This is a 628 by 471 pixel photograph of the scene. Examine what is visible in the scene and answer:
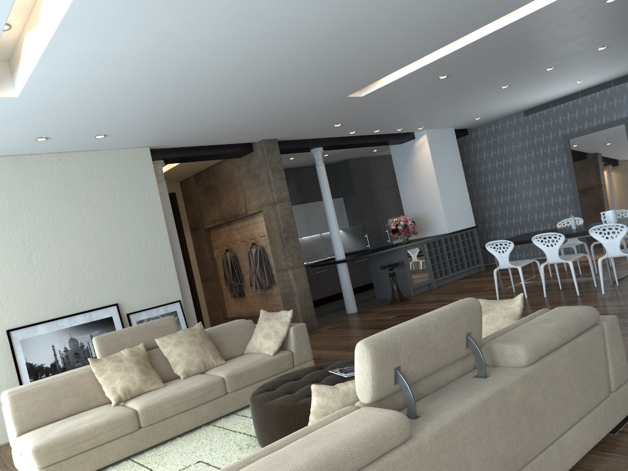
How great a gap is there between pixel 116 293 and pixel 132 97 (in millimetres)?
2564

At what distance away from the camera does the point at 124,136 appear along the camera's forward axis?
20.5 ft

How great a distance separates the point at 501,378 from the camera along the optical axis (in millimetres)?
2434

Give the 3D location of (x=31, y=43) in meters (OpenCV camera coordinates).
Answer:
(-1.98, -1.34, 3.81)

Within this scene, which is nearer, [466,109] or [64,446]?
[64,446]

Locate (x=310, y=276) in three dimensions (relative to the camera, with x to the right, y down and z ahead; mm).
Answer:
(-69, 851, 11186)

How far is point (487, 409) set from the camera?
88.9 inches

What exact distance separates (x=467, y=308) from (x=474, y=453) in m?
0.65

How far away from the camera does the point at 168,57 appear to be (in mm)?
4226

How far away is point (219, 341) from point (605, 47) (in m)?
6.05

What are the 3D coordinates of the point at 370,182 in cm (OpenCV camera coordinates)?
(131, -123, 1265)

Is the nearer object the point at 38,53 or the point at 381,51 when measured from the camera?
the point at 38,53

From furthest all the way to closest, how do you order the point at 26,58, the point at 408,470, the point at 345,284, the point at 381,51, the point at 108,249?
the point at 345,284
the point at 108,249
the point at 381,51
the point at 26,58
the point at 408,470

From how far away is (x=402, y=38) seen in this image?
195 inches

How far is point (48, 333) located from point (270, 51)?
153 inches

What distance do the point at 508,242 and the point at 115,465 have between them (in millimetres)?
5453

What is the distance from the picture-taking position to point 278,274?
837 cm

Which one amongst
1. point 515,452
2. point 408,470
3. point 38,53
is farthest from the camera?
point 38,53

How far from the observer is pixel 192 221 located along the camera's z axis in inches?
403

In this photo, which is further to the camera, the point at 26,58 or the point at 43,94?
the point at 43,94

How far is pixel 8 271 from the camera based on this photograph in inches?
229

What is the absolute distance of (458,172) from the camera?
11.0m

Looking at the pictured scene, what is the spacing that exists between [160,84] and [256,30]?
1183mm
